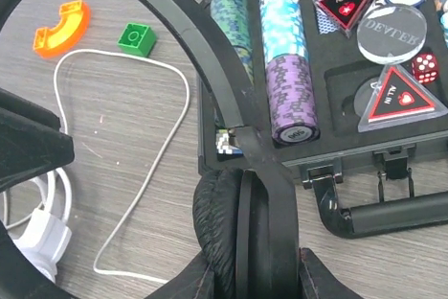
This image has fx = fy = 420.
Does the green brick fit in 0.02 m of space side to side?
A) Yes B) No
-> B
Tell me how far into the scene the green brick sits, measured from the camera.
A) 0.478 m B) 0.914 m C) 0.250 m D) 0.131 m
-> A
